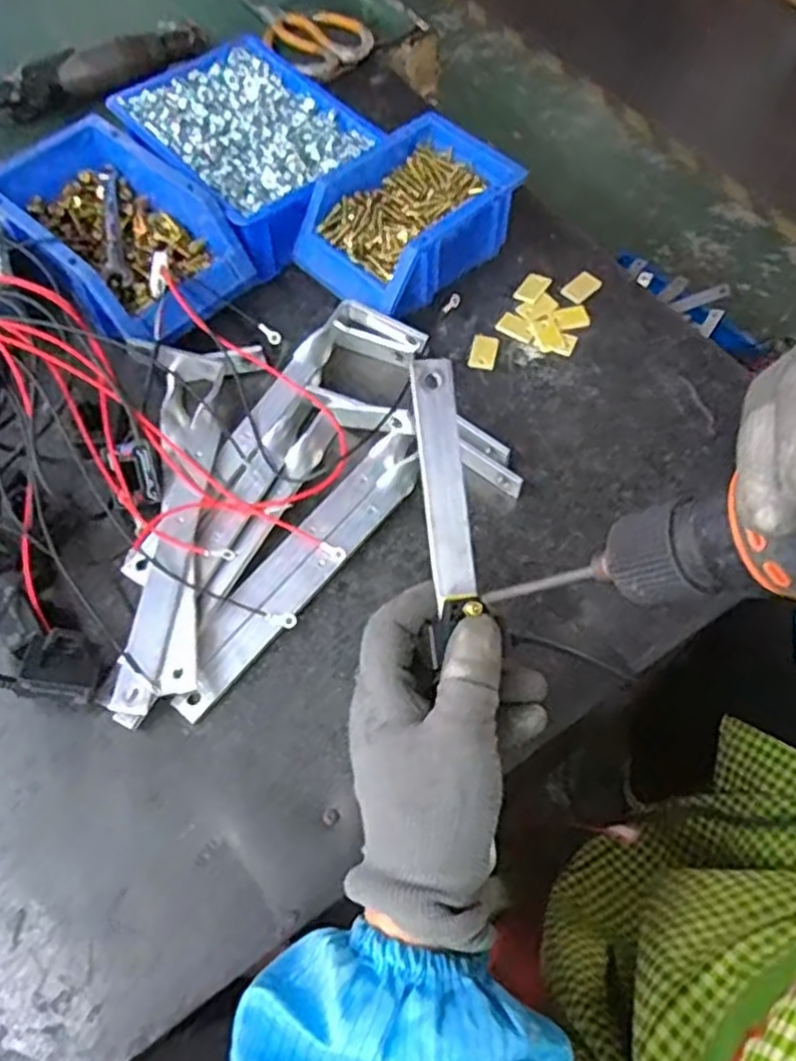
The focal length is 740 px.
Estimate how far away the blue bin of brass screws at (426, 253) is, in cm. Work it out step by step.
Endpoints: (317, 282), (500, 152)
Actual size ≈ 17.3 cm
Size in pixels = √((500 - 317)² + (282 - 152)²) = 224 px
Depth = focal length · actual size / size in pixels = 740 · 17.3 / 224 = 57.2 cm
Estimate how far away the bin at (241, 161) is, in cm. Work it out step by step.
Endpoints: (128, 88), (287, 263)
Actual size ≈ 19.7 cm
Size in pixels = √((287 - 128)² + (263 - 88)²) = 236 px
Depth = focal length · actual size / size in pixels = 740 · 19.7 / 236 = 61.8 cm
